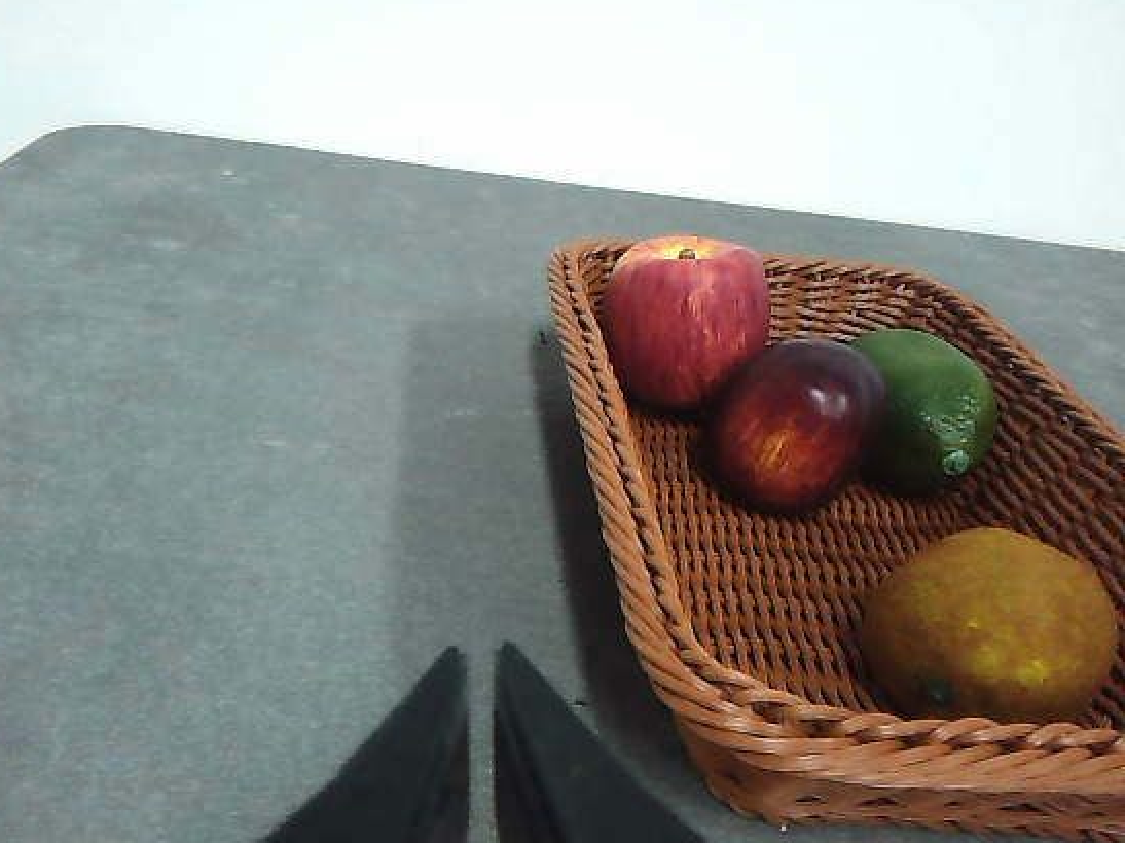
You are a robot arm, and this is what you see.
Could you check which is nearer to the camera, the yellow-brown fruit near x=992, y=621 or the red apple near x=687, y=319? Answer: the yellow-brown fruit
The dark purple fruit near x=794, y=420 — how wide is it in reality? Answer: 0.068 meters
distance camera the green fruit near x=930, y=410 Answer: 0.349 meters
